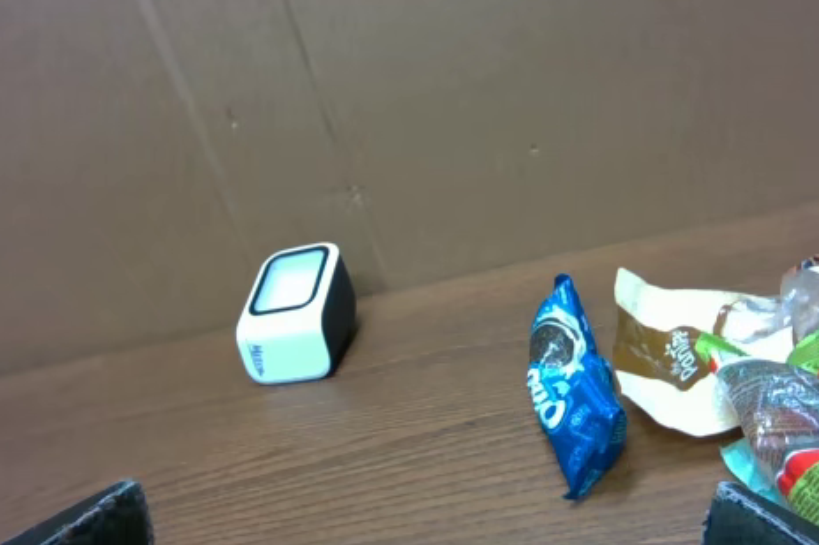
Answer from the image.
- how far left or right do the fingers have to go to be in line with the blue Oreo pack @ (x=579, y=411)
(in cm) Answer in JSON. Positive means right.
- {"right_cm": 8.7}
